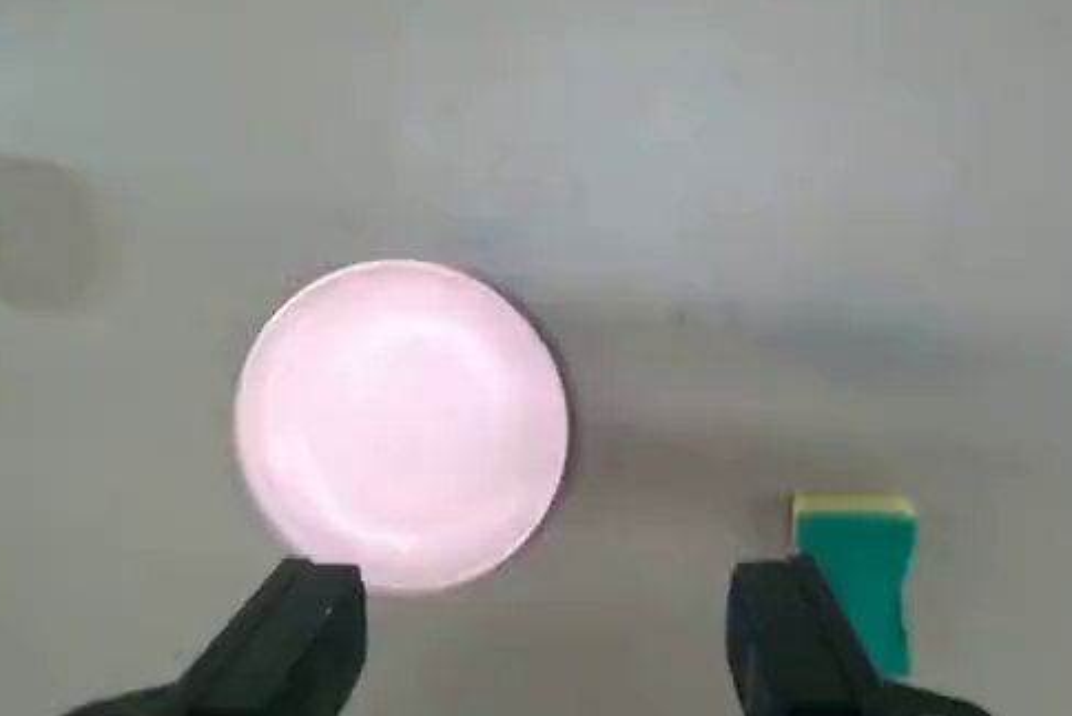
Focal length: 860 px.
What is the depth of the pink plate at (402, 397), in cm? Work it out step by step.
Actual size ≈ 19.9 cm
Edges: (252, 348), (551, 498)
Apparent size = √((551 − 252)² + (498 − 348)²) = 335 px
Distance = focal length × actual size / apparent size = 860 × 19.9 / 335 = 51.1 cm
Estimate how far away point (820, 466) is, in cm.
50.9
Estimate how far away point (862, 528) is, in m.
0.48
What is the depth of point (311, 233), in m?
0.52
